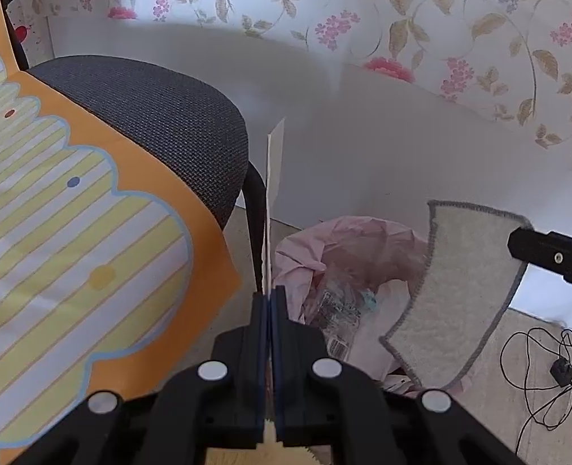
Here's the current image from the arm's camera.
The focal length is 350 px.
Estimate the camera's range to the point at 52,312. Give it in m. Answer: approx. 0.140m
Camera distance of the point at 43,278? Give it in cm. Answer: approx. 14.9cm
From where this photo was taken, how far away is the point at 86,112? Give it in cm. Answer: approx. 23.1cm
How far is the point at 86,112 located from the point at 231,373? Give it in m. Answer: approx. 0.247m
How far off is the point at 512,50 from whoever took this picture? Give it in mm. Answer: approx. 360mm
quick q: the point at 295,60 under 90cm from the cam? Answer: yes
